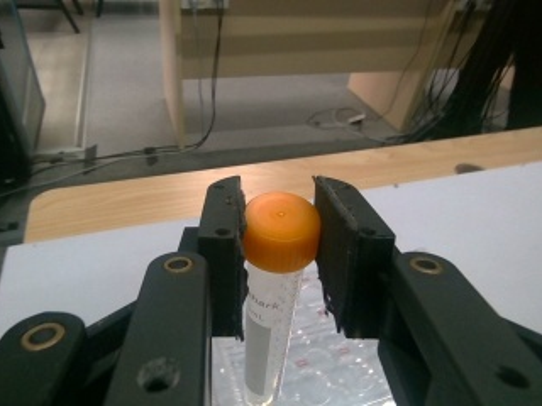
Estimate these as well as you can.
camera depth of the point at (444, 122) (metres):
1.58
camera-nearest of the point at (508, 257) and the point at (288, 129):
point at (508, 257)
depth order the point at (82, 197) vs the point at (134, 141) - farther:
point at (134, 141)
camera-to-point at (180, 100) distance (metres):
1.51
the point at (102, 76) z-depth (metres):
2.16
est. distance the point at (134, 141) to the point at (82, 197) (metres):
1.37
